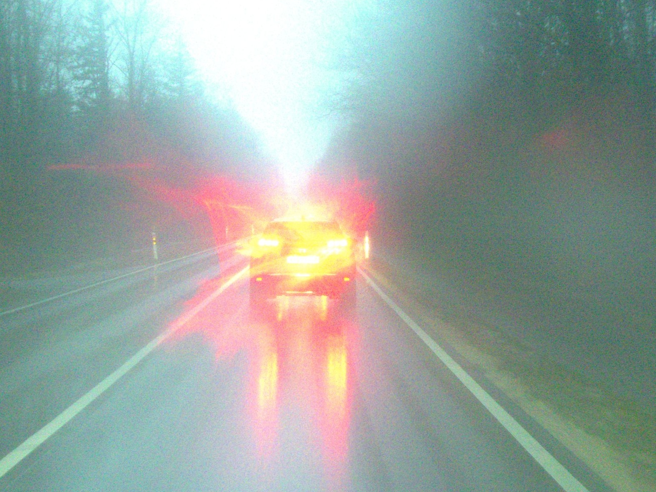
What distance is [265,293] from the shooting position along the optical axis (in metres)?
22.4

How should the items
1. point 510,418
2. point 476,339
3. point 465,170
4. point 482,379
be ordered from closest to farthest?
point 510,418, point 482,379, point 476,339, point 465,170

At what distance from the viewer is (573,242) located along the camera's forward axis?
4565 centimetres

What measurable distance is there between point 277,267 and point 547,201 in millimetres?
28804

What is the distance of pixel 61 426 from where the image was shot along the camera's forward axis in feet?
34.3

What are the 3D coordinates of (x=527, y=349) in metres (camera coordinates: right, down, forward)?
(2.38, 1.23, 17.24)

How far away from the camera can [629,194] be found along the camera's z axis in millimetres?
38186

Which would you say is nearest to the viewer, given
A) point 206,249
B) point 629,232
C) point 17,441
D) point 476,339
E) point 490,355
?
point 17,441

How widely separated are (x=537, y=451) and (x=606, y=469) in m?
0.65

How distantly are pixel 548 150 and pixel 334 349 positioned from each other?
28.9 m

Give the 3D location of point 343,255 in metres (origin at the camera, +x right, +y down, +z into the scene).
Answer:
(0.23, 0.15, 22.54)

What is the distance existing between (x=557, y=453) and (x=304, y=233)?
1314 centimetres

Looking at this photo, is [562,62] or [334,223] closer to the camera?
[334,223]

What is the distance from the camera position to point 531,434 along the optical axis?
34.5ft

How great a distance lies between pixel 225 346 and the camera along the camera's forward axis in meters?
22.3

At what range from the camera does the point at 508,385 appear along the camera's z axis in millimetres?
13629

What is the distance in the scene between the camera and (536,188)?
200ft

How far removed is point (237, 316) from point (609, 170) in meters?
18.2

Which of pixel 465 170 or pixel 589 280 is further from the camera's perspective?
pixel 465 170

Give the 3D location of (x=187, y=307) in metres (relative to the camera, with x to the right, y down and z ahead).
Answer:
(-2.17, 0.95, 22.24)

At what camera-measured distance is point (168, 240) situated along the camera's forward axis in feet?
185

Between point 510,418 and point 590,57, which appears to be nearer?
point 510,418

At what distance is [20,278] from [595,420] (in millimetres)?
18373
